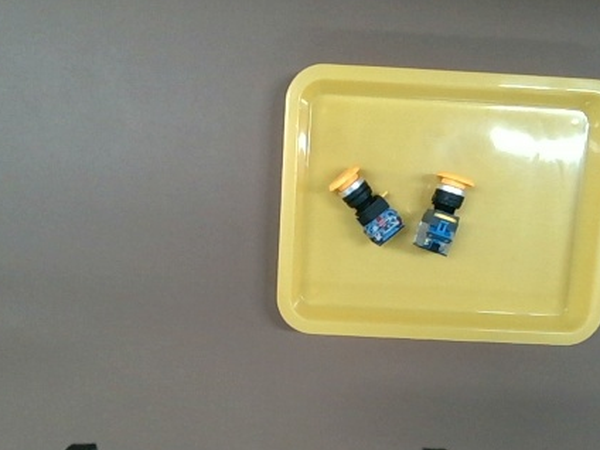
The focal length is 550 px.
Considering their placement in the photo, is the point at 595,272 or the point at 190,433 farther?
the point at 190,433

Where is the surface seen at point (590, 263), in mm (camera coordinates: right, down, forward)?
(293, 39, 547)

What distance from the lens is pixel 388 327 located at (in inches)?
21.84

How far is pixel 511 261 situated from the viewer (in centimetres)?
57.2

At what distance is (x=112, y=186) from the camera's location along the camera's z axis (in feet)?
1.862

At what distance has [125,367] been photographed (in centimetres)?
57.8

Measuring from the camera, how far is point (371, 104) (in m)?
0.564

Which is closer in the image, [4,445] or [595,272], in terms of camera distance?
[595,272]

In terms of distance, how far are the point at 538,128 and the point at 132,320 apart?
46.7cm

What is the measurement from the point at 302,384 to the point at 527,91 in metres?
0.377

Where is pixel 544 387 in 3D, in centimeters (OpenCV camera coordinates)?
(26.4, 17.5, 57.9)

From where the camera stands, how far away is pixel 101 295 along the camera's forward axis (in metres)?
0.574

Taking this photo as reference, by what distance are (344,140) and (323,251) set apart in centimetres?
11.5

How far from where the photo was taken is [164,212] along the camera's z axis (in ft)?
1.868

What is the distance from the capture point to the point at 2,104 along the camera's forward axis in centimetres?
56.2

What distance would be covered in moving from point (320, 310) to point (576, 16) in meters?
0.393

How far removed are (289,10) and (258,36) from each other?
4.0cm

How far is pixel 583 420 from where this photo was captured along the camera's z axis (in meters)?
0.580

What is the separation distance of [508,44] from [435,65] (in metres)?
0.077

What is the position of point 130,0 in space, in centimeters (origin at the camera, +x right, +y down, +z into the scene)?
(-16.8, -22.2, 55.7)
